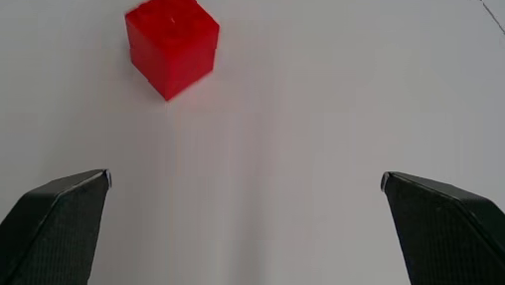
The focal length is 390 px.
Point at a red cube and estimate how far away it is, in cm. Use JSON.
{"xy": [171, 39], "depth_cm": 19.0}
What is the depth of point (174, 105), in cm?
22.9
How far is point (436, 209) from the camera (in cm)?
7.7
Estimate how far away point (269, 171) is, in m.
0.222
